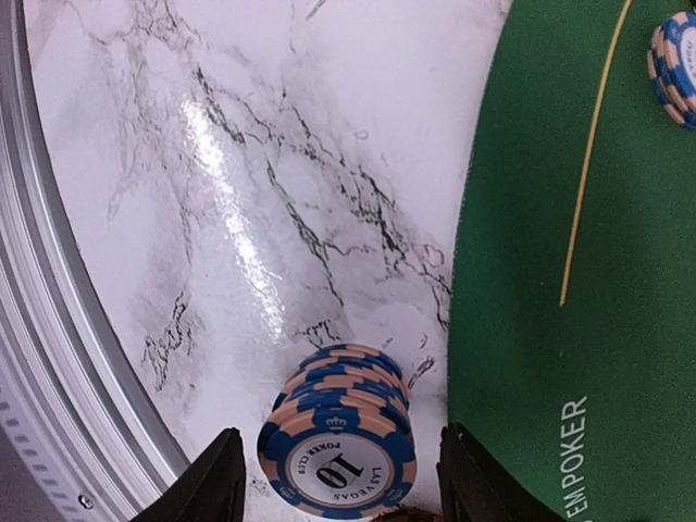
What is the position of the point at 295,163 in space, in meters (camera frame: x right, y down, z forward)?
(-0.013, -0.027, 0.106)

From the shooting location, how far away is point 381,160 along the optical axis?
103 mm

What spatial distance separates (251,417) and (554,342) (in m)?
0.106

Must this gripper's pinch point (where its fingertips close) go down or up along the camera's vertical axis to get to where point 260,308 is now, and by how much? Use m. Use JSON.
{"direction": "up", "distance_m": 0.036}

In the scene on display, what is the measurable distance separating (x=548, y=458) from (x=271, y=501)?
4.37 inches

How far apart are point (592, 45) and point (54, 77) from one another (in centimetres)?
19.5

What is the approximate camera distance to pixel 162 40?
0.102m

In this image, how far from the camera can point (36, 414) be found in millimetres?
137

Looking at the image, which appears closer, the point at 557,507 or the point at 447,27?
the point at 447,27

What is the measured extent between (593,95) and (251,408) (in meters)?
0.154

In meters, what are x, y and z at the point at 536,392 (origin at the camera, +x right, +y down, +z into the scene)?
(0.067, 0.045, 0.109)

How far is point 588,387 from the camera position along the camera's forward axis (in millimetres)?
108

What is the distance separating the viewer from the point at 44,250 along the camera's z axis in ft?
0.395

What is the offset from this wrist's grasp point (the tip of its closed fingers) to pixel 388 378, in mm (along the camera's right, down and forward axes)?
(13, -17, 10)

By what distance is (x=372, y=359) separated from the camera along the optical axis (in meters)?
0.107

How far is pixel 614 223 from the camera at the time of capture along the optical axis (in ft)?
0.322

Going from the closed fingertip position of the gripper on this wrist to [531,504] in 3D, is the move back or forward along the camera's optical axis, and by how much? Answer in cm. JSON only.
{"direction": "back", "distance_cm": 3.9}

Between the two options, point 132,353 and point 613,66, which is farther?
point 132,353

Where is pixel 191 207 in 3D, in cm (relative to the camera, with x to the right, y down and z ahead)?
(-4.6, -1.6, 11.0)

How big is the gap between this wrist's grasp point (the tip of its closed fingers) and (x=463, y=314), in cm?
5.2

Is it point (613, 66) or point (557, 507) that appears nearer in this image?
point (613, 66)

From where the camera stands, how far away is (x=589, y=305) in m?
0.103

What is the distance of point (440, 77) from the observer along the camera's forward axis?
9.8 cm

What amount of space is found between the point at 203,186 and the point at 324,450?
0.083 m

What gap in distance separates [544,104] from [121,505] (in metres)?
0.252
